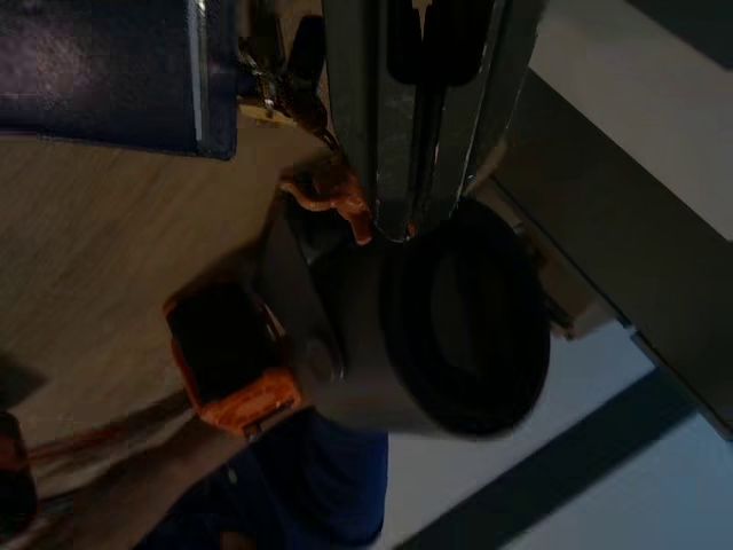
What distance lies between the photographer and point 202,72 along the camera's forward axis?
5.25 inches

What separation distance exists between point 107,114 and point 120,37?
23mm

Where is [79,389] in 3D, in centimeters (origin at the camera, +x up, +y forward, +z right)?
(-8.2, 34.9, -22.9)

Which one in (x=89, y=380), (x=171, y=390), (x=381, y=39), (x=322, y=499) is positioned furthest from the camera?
(x=322, y=499)

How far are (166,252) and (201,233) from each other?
2.4 cm

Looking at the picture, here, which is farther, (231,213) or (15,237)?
(231,213)

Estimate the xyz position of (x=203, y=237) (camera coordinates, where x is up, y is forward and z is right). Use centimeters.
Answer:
(3.0, 28.9, -10.8)

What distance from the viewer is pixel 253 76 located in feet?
0.483

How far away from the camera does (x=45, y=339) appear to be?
28.3 cm

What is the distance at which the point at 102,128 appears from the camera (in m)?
0.133

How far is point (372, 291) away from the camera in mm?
237

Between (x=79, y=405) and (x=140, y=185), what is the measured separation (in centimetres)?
24.0

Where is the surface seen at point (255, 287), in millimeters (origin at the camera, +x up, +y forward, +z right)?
(-2, 340, -87)

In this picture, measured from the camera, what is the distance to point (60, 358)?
0.307 meters

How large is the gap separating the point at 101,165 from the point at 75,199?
2.3cm

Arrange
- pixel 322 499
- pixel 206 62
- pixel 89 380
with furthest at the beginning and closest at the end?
1. pixel 322 499
2. pixel 89 380
3. pixel 206 62

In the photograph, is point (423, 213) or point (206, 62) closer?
point (423, 213)

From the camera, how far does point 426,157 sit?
0.079 meters

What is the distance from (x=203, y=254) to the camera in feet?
0.996

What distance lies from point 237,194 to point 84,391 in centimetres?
21.9

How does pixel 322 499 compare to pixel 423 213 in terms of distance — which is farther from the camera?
pixel 322 499

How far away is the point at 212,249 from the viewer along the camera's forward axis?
0.998ft

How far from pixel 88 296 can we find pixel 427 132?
272 mm
